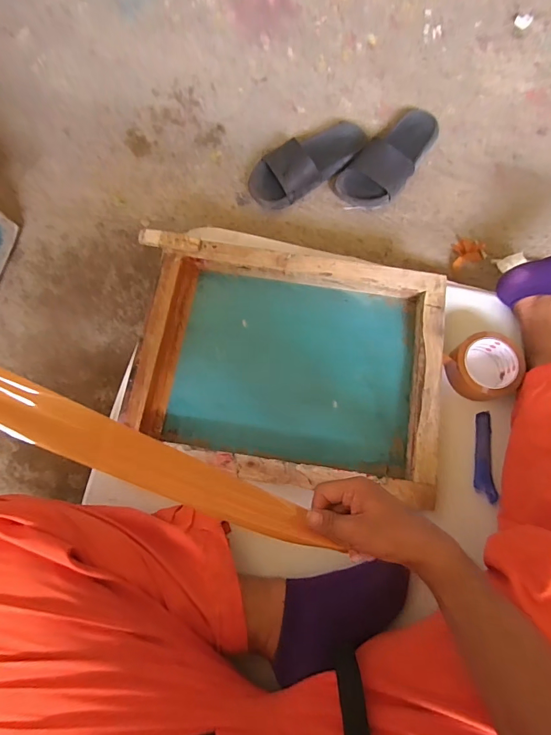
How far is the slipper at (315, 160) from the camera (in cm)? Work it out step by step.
Opposite edges: (251, 196), (361, 128)
True span across the line of sight ≈ 26.6 cm
Span in pixels = √((361 - 251)² + (196 - 128)²) = 129 px
Focal length ≈ 400 px
Depth = focal length · true span / span in pixels = 400 · 26.6 / 129 = 82.5 cm
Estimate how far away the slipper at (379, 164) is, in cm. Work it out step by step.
Opposite edges: (433, 115), (348, 205)
True span across the line of sight ≈ 25.3 cm
Span in pixels = √((433 - 348)² + (205 - 115)²) = 124 px
Depth = focal length · true span / span in pixels = 400 · 25.3 / 124 = 81.6 cm
